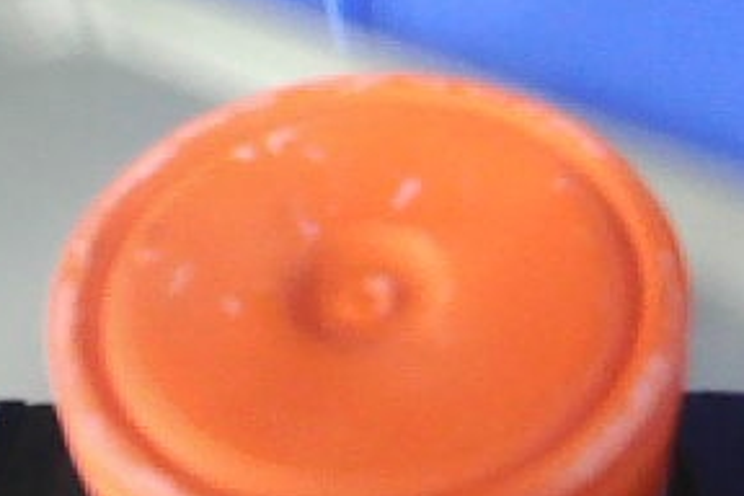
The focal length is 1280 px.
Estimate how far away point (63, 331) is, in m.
0.083
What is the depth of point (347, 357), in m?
0.079
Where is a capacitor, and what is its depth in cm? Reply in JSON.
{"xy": [368, 337], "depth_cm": 8.1}
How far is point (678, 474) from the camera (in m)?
0.094
